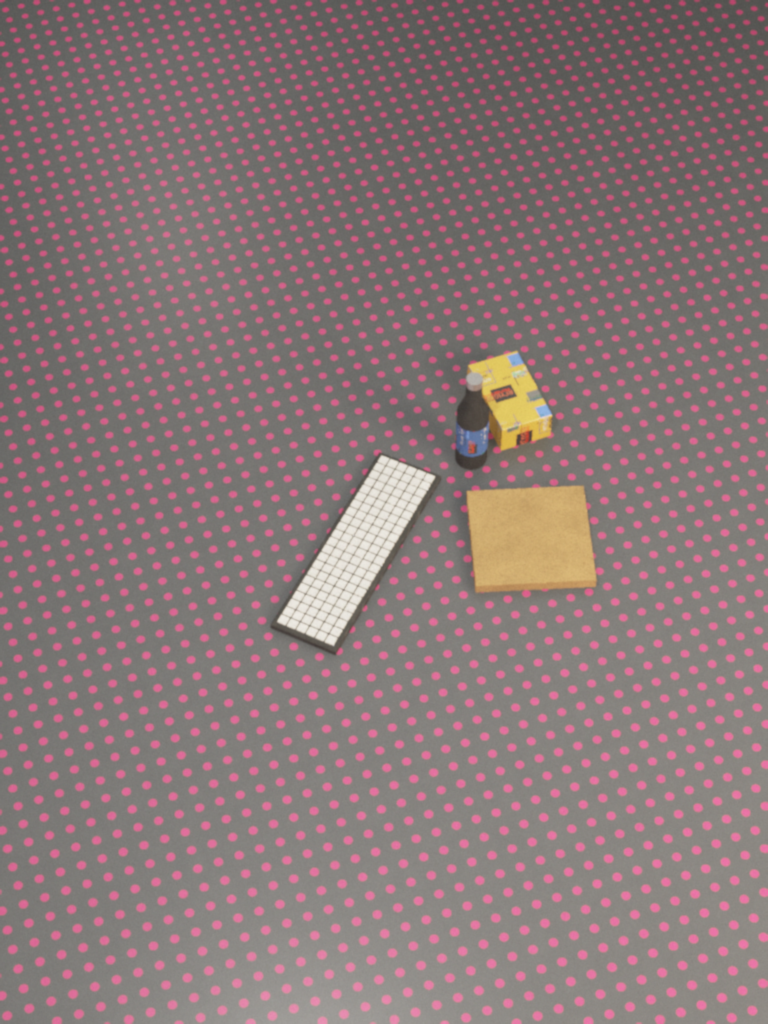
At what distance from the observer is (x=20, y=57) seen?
4.685 meters

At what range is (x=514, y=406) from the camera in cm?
401.7

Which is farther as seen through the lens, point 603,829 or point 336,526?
point 336,526

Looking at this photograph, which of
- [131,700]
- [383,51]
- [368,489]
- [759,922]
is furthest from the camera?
[383,51]

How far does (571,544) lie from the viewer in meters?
3.878

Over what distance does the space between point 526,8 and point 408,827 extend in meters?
2.069

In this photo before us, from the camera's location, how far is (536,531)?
389.6 centimetres

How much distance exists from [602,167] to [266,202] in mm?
709

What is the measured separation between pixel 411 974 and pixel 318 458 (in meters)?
1.055

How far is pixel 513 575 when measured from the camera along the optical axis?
12.593 feet

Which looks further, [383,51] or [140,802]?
[383,51]

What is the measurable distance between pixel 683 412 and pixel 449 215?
0.682 meters

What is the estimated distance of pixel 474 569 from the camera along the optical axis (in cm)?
384.7

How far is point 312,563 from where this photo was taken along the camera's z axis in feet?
12.681

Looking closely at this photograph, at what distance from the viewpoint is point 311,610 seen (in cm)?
380.1

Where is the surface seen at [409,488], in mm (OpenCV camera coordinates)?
(47, -44, 3961)

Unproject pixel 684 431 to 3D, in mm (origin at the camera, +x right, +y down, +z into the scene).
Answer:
(572, -153, 4060)
